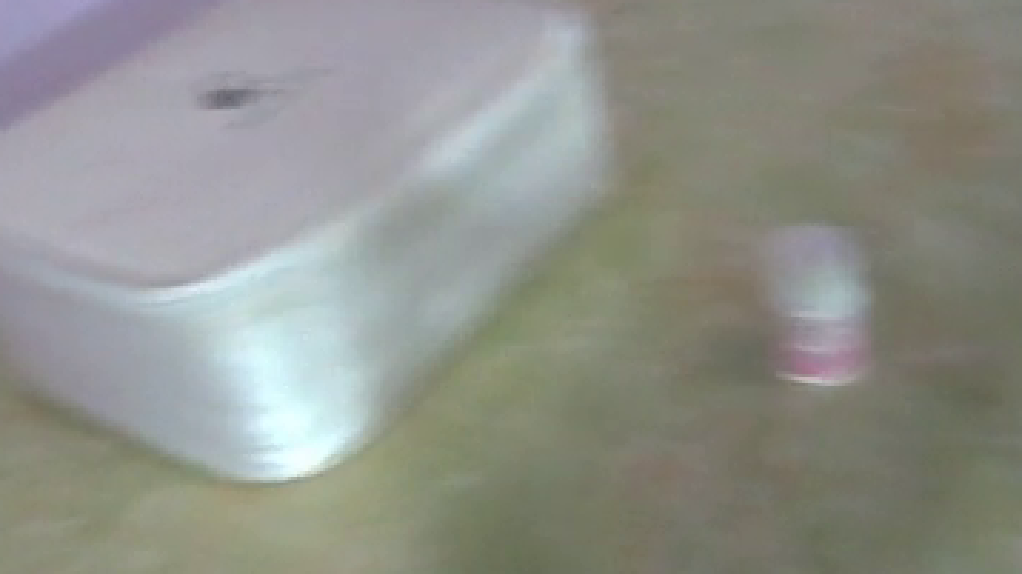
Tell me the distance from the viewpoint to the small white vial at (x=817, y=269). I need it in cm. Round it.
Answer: 37 cm
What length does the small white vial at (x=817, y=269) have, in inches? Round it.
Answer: 2 in
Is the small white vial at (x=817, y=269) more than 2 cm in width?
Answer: yes
